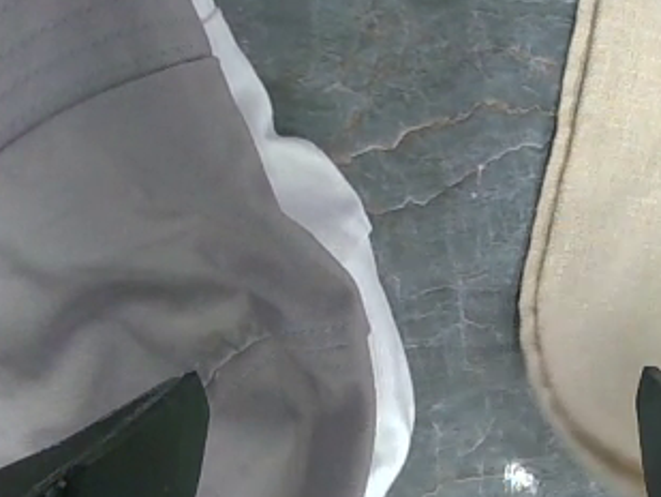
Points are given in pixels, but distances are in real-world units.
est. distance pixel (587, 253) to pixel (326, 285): 13.6 centimetres
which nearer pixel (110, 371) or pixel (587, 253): pixel (110, 371)
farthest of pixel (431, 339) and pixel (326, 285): pixel (431, 339)
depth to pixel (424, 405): 29.8 centimetres
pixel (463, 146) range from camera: 28.4 centimetres
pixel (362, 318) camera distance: 21.5 centimetres
